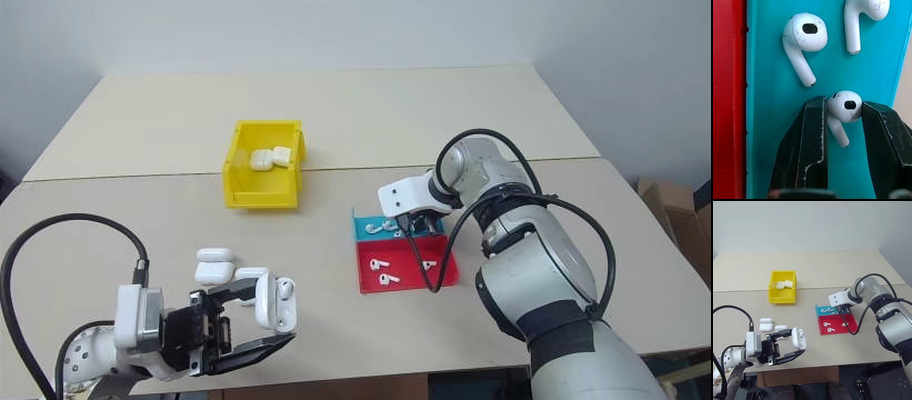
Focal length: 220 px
- What is the distance between the camera and the tiny glossy white stemmed earbud located at column 844, row 111?
- Approx. 0.091m.
- For this photo, is the shallow blue tray located at column 773, row 10 or the surface at column 900, row 152 closer to the camera?
- The surface at column 900, row 152.
- How far do you reckon the tiny glossy white stemmed earbud located at column 844, row 111 is from the shallow blue tray located at column 773, row 10?
- Approx. 0.048m.
- How far from the camera would you say the surface at column 883, row 16 is?
- Approx. 0.088m.
- How far apart are the surface at column 725, row 166 and the surface at column 723, row 92 in real space, point to point?
- Approx. 0.034m.
